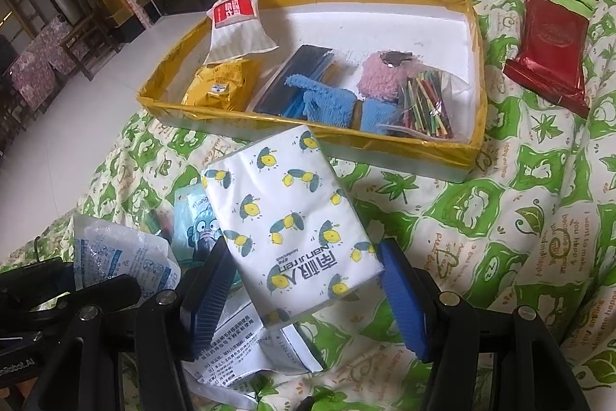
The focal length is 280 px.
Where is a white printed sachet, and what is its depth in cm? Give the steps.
Pixel: (300, 247)
Endpoints: (247, 146), (327, 303)
Size in pixels = sqrt((327 - 247)**2 + (303 - 146)**2) = 176 px
True size ~ 7.2 cm
Depth = focal length * true size / size in pixels = 280 * 7.2 / 176 = 11.5 cm
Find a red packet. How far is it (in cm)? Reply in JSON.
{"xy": [535, 69], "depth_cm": 16.3}
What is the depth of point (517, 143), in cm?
15.4
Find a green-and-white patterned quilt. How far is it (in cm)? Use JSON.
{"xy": [548, 164], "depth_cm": 13.4}
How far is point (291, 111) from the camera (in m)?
0.197
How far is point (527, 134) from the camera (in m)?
0.153
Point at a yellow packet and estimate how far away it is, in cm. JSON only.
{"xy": [223, 85], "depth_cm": 23.1}
